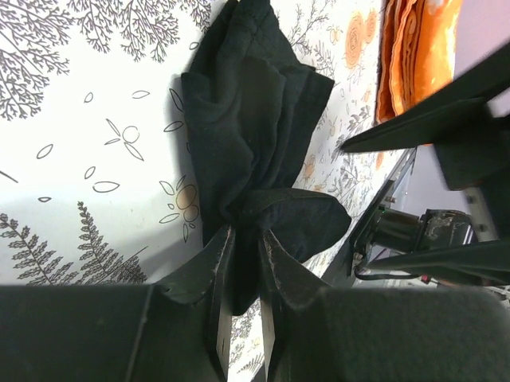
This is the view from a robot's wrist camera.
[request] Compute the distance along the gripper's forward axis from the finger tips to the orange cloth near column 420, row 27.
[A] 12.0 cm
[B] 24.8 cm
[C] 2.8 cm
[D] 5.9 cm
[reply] B
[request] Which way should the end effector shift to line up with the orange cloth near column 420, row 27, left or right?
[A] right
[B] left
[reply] A
